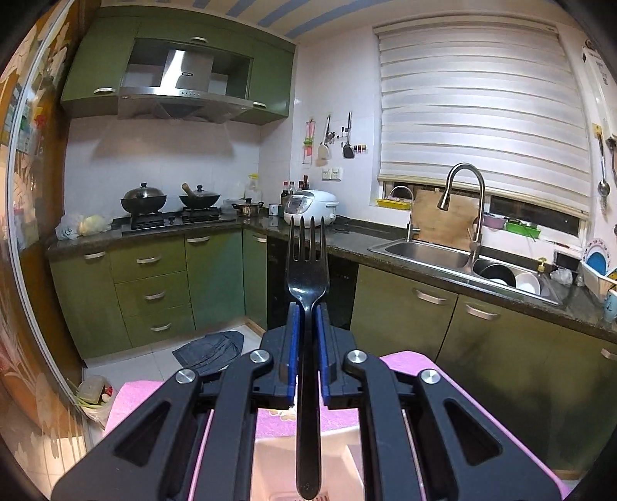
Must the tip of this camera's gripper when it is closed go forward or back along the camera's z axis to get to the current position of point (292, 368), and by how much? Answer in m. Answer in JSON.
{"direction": "back", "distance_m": 0.052}

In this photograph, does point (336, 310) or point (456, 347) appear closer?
point (456, 347)

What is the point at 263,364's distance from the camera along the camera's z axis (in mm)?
76

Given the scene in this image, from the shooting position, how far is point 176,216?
1.483m

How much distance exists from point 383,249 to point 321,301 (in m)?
0.908

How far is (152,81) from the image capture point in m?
1.167

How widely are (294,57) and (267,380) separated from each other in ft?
7.468

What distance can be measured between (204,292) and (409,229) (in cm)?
126.4

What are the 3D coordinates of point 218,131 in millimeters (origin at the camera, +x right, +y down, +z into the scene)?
(-735, -1020, 1715)

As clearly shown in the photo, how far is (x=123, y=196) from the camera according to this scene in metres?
1.297

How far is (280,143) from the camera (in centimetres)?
182.6

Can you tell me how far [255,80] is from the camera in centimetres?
140.3

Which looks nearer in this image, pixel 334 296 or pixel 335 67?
pixel 334 296

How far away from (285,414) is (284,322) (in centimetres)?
108.2

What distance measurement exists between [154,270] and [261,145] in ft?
4.794

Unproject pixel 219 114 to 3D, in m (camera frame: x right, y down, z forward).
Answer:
(-0.641, -1.026, 1.458)

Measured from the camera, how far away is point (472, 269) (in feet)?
2.467

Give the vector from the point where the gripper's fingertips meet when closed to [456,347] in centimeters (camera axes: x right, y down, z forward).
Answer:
(50.6, 28.4, 50.7)

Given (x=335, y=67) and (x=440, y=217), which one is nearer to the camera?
(x=440, y=217)

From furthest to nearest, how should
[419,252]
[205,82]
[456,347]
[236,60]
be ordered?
[236,60] > [205,82] > [419,252] > [456,347]

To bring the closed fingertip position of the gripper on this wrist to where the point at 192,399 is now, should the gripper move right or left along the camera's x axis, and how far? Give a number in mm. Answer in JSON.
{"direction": "left", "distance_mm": 35}

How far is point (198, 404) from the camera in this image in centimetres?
6.0

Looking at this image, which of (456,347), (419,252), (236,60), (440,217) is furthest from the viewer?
(236,60)

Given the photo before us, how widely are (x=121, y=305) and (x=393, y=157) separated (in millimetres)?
1855

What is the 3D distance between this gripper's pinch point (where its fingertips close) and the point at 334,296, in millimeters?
912

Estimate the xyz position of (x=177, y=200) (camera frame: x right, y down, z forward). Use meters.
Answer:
(-0.989, -0.403, 1.619)

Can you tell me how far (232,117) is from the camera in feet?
5.135
